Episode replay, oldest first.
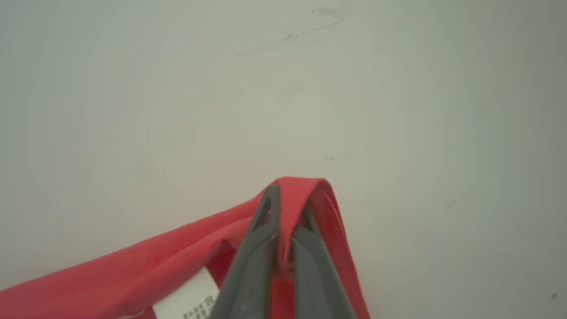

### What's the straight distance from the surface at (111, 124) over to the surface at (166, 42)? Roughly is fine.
About 4in, straight-line.

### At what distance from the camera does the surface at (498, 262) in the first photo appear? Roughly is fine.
Approximately 7in.

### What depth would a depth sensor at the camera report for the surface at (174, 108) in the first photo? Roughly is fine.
Roughly 9in from the viewpoint.

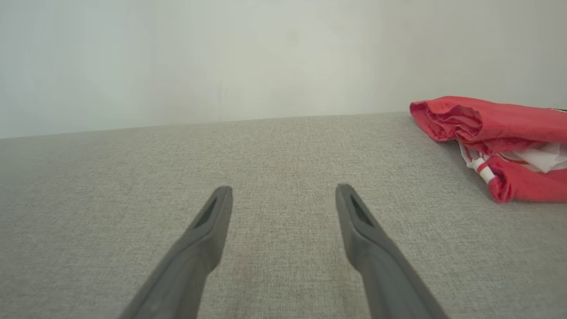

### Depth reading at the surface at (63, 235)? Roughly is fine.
Somewhere near 7in.

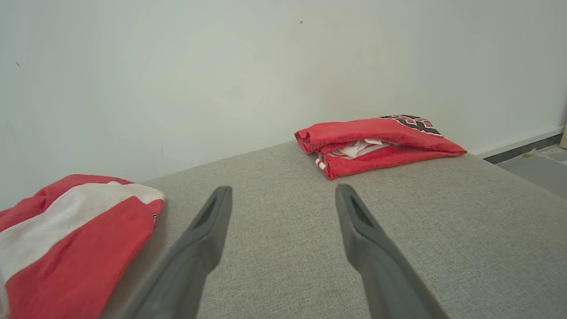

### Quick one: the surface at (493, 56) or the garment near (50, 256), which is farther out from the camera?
the surface at (493, 56)

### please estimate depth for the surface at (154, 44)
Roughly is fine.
22in or so.

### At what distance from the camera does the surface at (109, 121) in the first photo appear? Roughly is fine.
The depth is 10in.

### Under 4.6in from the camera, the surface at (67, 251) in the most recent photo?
No.

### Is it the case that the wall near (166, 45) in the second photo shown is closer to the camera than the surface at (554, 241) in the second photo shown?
No.

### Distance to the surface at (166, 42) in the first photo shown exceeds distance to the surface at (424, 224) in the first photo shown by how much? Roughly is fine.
Roughly 2in.

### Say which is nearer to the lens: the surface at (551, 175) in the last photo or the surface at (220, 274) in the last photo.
The surface at (220, 274) in the last photo is in front.

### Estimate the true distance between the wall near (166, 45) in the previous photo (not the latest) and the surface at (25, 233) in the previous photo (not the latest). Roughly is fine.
They're about 15in apart.

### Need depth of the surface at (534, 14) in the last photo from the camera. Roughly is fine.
It's roughly 27in from the lens.

